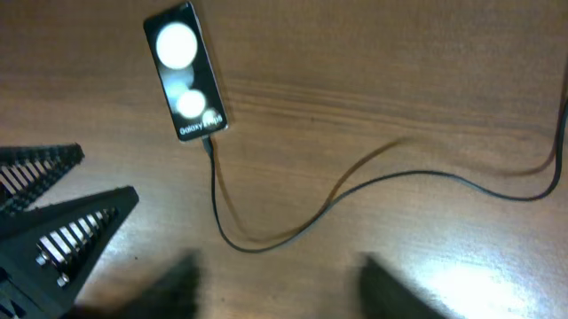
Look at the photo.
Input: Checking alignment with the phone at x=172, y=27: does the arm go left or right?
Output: left
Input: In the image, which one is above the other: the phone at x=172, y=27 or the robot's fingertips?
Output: the phone at x=172, y=27
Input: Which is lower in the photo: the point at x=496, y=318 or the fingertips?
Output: the point at x=496, y=318
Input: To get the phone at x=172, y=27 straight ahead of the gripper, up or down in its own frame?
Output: up
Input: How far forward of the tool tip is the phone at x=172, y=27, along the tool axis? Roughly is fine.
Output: 32 centimetres
